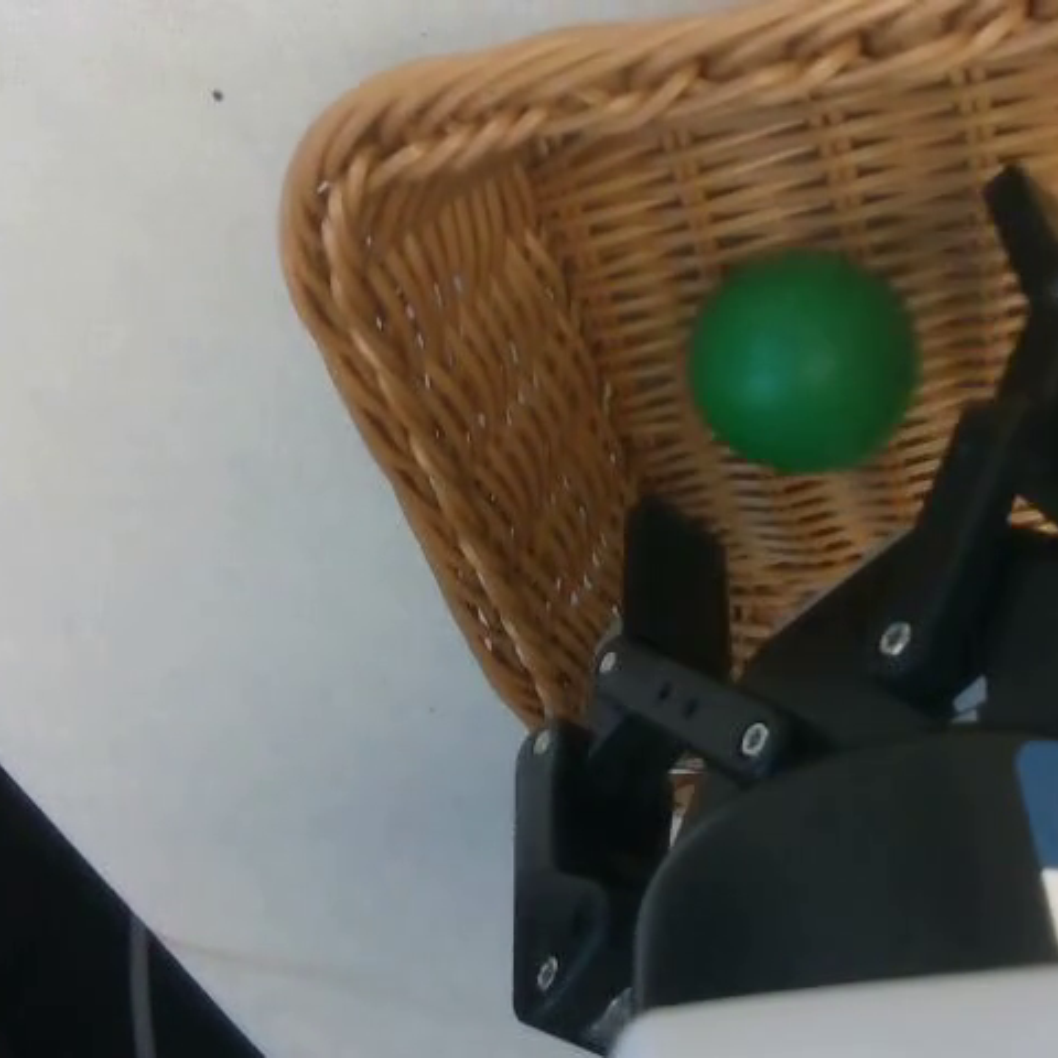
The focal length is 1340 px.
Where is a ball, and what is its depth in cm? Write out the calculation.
Location: (805, 360)
Endpoints: (706, 298), (897, 425)
Span in the image = √((897 - 706)² + (425 - 298)²) = 229 px
Actual span ≈ 4.5 cm
Distance = focal length × actual span / span in the image = 1340 × 4.5 / 229 = 26.3 cm
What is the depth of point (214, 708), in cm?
40.8
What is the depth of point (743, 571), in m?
0.331
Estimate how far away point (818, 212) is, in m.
0.264
